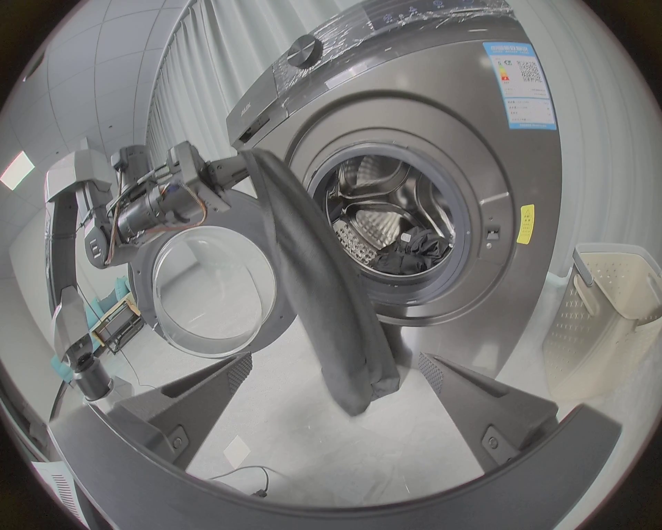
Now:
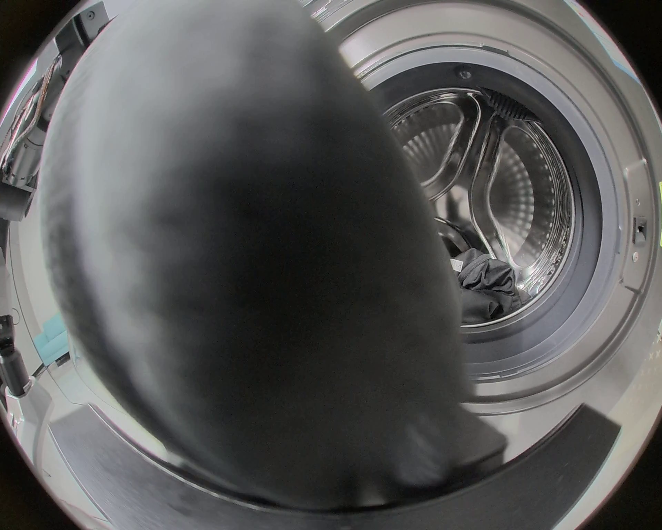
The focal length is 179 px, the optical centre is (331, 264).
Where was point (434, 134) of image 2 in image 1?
hidden
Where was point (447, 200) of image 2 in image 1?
[402, 191]
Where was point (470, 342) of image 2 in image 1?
[405, 285]
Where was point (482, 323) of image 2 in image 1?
[414, 274]
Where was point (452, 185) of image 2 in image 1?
[405, 181]
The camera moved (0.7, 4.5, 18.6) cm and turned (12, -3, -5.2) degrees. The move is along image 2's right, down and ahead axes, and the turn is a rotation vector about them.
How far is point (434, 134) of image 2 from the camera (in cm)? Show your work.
In image 1: hidden, so can't triangulate
Depth by eye ≈ 30.4 cm
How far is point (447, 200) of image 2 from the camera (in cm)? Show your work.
In image 1: (402, 191)
Lens distortion: too large to triangulate
Depth by eye ≈ 32.8 cm
